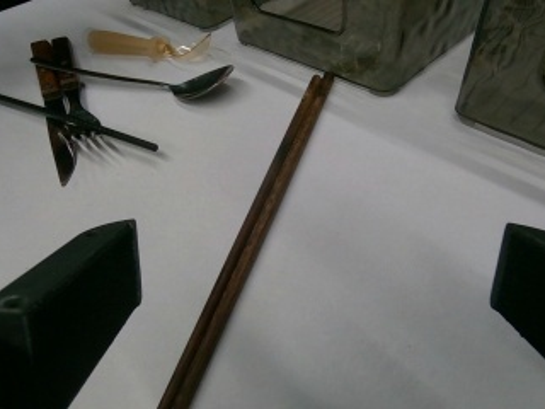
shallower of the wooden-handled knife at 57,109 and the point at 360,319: The point at 360,319
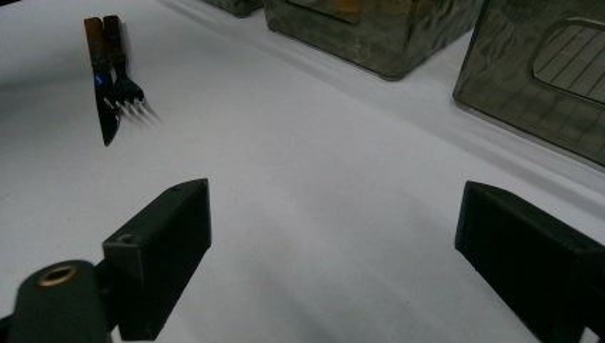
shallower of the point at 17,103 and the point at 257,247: The point at 257,247
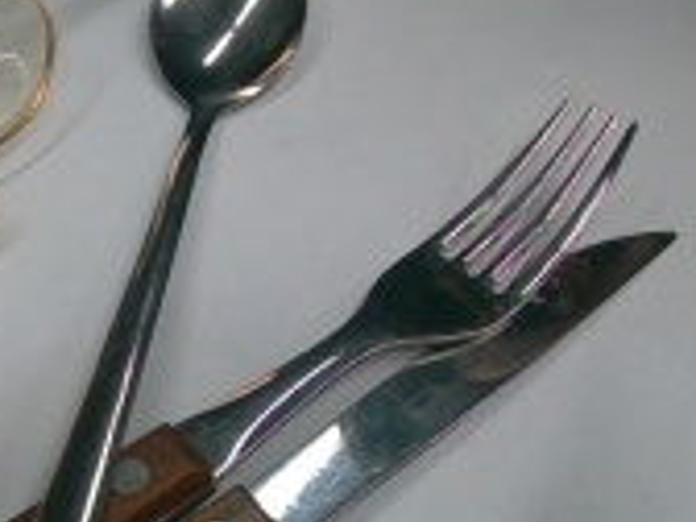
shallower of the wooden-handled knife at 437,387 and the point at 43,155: The wooden-handled knife at 437,387
